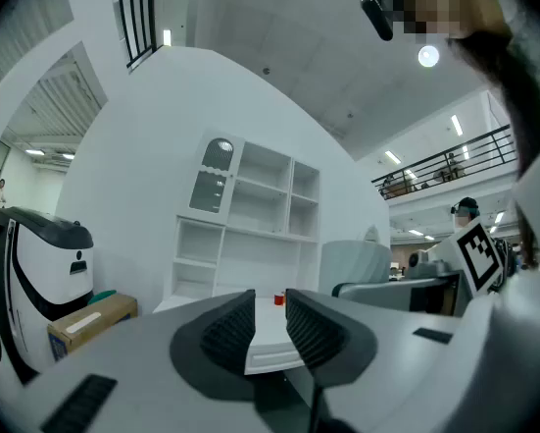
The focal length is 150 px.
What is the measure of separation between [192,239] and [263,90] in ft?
6.072

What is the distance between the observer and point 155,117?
39.77 inches

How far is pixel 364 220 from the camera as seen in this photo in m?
1.685

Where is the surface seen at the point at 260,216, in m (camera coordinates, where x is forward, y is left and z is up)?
(1.196, 0.080, 0.000)

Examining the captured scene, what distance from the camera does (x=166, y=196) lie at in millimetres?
958

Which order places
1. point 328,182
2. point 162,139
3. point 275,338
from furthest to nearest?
point 328,182, point 162,139, point 275,338

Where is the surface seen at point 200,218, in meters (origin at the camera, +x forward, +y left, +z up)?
(0.800, 0.398, -0.011)

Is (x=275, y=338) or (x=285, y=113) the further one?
(x=285, y=113)

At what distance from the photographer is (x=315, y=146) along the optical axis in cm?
159.3

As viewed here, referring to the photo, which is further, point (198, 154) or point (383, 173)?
point (383, 173)

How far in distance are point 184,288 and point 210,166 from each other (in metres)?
0.847

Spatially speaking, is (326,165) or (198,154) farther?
(326,165)

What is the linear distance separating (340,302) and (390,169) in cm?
829.8

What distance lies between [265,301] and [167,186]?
1.132m

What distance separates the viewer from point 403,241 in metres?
4.981

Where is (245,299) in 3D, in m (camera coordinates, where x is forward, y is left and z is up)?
(0.096, 0.017, -0.059)

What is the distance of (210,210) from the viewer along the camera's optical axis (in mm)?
829

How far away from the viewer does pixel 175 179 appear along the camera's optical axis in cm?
100.3

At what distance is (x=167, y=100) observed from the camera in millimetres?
1072

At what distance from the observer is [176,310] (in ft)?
0.231

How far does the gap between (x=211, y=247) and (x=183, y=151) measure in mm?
812

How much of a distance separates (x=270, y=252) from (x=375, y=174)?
7062 mm

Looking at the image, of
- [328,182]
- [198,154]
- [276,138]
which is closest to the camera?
[198,154]
